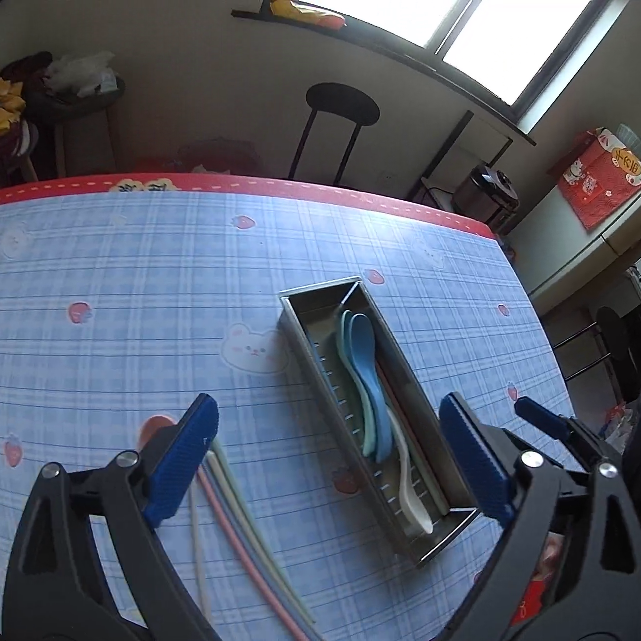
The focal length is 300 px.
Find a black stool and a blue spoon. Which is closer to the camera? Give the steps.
Black stool: at (344, 101), depth ≈ 78.6 cm
Blue spoon: at (360, 341), depth ≈ 30.1 cm
Compare the depths: 30.1 < 78.6
Closer: blue spoon
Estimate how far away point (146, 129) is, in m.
0.779
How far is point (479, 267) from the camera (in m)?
0.515
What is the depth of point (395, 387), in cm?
30.4
